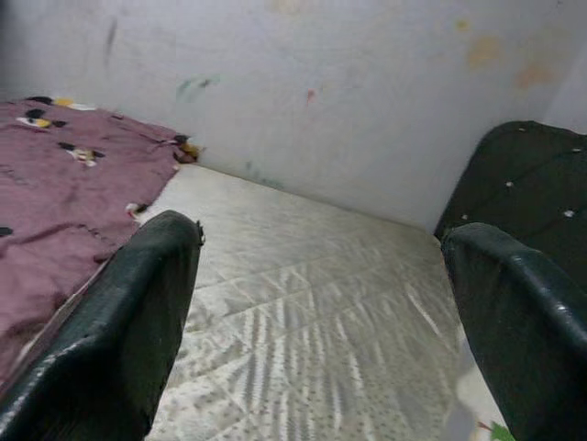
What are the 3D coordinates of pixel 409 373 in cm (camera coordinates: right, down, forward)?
(23.2, 31.1, 74.4)

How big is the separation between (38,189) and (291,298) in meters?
0.633

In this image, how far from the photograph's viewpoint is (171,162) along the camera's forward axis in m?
1.287

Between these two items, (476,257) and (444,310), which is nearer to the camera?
(476,257)

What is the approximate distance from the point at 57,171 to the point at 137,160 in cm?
26.4

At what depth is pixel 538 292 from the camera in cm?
6.6

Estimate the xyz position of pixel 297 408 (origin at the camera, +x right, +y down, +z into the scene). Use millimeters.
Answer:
(6, 295, 578)

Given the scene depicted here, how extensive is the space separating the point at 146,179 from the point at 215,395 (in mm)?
737

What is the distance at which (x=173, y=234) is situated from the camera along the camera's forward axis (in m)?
0.083

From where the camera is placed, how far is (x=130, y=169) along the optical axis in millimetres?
1117

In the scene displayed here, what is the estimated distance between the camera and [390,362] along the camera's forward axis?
752mm

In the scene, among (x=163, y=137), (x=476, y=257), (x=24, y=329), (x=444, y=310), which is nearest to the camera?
(x=476, y=257)

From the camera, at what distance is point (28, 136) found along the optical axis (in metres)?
1.066

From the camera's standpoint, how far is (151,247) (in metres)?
0.074

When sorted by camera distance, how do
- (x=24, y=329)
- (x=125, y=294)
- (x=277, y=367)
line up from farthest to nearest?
(x=277, y=367) > (x=24, y=329) > (x=125, y=294)

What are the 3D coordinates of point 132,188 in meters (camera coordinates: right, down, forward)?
(-0.438, -0.078, 1.012)

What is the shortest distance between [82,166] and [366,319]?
85.4cm

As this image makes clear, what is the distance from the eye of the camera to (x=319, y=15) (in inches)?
50.14

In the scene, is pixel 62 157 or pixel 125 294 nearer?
pixel 125 294

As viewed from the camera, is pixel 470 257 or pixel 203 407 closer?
pixel 470 257

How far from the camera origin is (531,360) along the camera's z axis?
0.068 m

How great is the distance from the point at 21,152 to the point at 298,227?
0.794m

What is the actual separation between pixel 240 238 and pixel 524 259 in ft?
3.150
